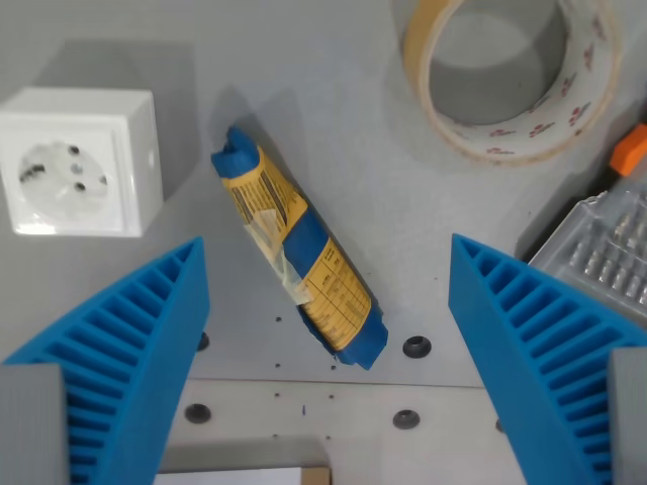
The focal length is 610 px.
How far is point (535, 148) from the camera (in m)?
0.281
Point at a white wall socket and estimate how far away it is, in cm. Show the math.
Position in the image: (79, 152)
Edges: (81, 89), (81, 234)
Apparent size = 234 − 89 = 145 px
True size ≈ 7.2 cm
Depth = focal length × true size ÷ apparent size = 610 × 7.2 ÷ 145 = 30.3 cm
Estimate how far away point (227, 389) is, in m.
0.400
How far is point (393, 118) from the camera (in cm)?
31.9
